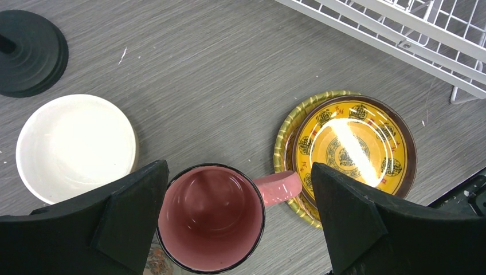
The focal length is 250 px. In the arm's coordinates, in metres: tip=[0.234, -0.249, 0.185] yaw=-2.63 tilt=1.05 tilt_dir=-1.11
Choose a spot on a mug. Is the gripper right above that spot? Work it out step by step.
Mug: at (211, 217)
Where the gripper would land: (233, 172)
Offset right in the picture ~ -0.019 m
Offset up in the picture ~ -0.050 m
Picture right, in the arm's axes = (cos(yaw), sin(yaw)) = (cos(-2.63), sin(-2.63)) = (-0.872, -0.490)
Picture up, in the arm's axes = (-sin(yaw), cos(yaw)) = (0.490, -0.872)
Move = offset right * picture right + offset up * picture up = -0.019 * (-0.872, -0.490) + (-0.050) * (0.490, -0.872) = (-0.008, 0.053) m
Target = tip + move = (0.234, -0.249) + (-0.008, 0.053) = (0.226, -0.196) m
Distance to move = sqrt((-0.008)**2 + 0.053**2) = 0.054 m
Lined up (within 0.02 m)? 0.054 >= 0.02, so no
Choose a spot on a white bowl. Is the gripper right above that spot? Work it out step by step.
White bowl: at (76, 150)
Where the gripper would land: (233, 172)
Offset right in the picture ~ -0.173 m
Offset up in the picture ~ 0.027 m
Picture right, in the arm's axes = (cos(yaw), sin(yaw)) = (cos(-2.63), sin(-2.63)) = (-0.872, -0.490)
Picture up, in the arm's axes = (-sin(yaw), cos(yaw)) = (0.490, -0.872)
Move = offset right * picture right + offset up * picture up = -0.173 * (-0.872, -0.490) + 0.027 * (0.490, -0.872) = (0.164, 0.061) m
Target = tip + move = (0.234, -0.249) + (0.164, 0.061) = (0.398, -0.188) m
Distance to move = sqrt(0.164**2 + 0.061**2) = 0.175 m
Lined up (within 0.02 m)? 0.175 >= 0.02, so no
